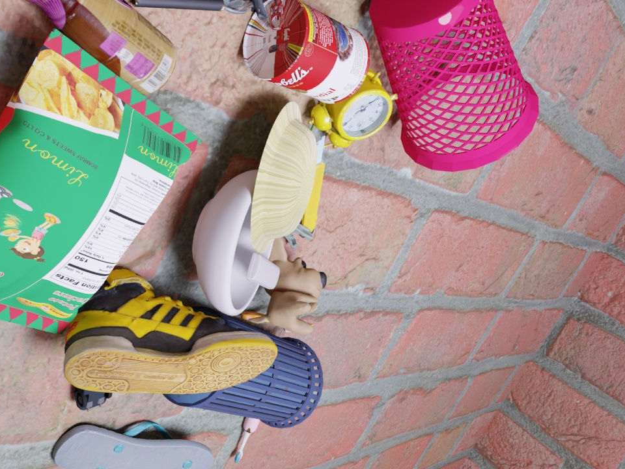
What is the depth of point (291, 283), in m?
0.786
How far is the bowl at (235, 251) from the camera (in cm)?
71.7
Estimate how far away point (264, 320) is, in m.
0.888
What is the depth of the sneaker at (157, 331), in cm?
68.6
